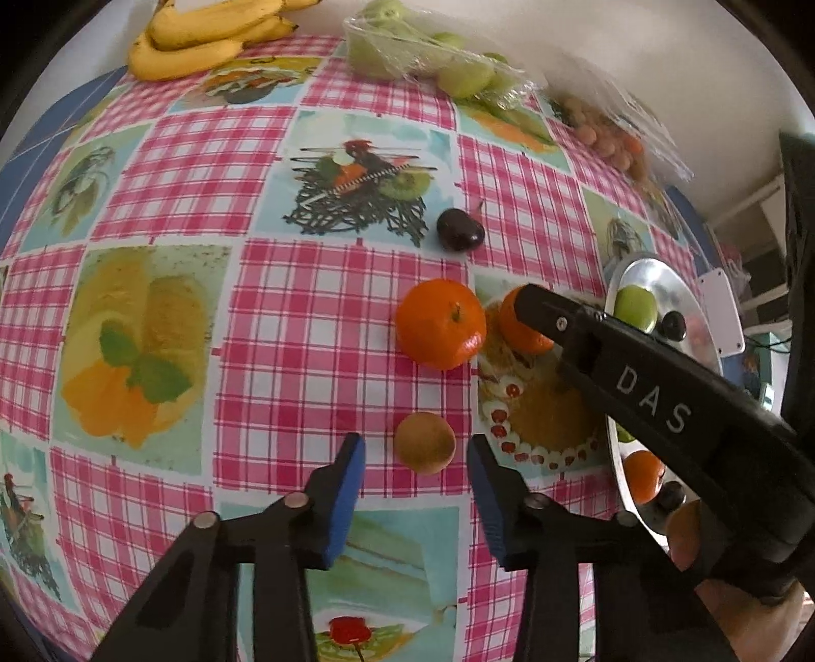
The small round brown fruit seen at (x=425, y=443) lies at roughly 12.5 cm from the camera.
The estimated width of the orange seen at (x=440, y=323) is 3.9 cm.
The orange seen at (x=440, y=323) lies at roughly 12.5 cm from the camera.
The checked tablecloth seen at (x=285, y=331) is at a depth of 13.8 cm.
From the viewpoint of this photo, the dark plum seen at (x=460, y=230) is 15.7 cm away.
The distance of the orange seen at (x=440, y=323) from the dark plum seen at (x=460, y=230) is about 6.4 cm.
